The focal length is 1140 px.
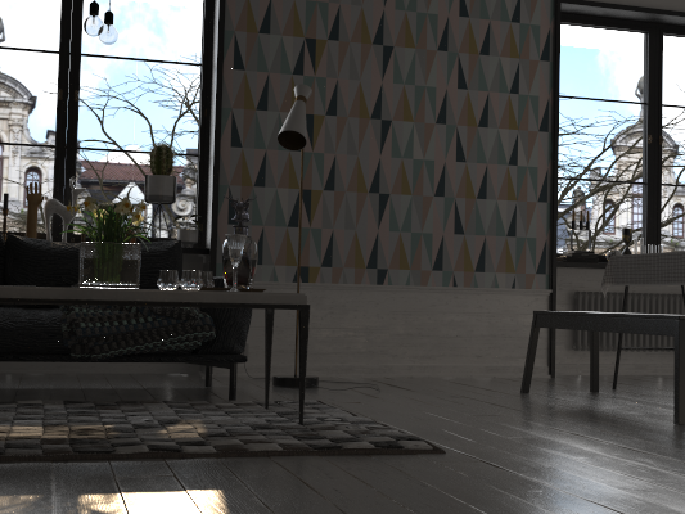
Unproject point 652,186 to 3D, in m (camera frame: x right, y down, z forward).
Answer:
(2.26, -0.51, 8.15)

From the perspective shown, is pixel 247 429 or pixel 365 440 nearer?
pixel 365 440

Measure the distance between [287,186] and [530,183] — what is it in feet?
5.52

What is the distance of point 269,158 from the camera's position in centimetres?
726

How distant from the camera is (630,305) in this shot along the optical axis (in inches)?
317

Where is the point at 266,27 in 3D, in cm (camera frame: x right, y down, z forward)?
(-48, -147, 728)

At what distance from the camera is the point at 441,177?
754 centimetres

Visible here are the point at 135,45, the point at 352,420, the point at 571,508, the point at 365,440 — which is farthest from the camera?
the point at 135,45

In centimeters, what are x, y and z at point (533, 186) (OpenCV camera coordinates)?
(131, -48, 770)

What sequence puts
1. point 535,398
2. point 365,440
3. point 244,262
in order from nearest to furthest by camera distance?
point 365,440
point 244,262
point 535,398

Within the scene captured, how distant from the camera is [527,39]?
25.3 ft

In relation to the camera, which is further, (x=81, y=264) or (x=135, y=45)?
(x=135, y=45)

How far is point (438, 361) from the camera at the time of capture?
7.49m

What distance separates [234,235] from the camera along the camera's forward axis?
14.8ft

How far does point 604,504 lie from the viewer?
8.99 ft

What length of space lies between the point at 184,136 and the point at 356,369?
31568mm

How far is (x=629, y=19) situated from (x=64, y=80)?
13.0 ft

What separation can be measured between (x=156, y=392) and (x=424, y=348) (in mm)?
2201

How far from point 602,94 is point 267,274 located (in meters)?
36.7

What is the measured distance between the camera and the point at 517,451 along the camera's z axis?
3739 mm

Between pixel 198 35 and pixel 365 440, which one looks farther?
pixel 198 35

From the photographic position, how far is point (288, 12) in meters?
7.32

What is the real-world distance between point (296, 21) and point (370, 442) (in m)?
4.21
